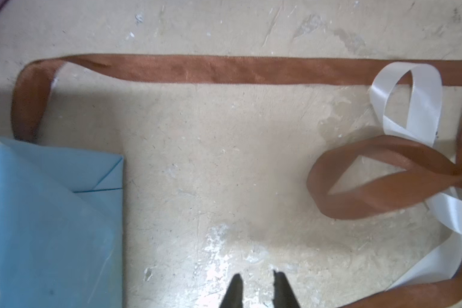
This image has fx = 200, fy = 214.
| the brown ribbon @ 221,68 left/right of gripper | left |
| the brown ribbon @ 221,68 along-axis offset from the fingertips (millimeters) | 117 |
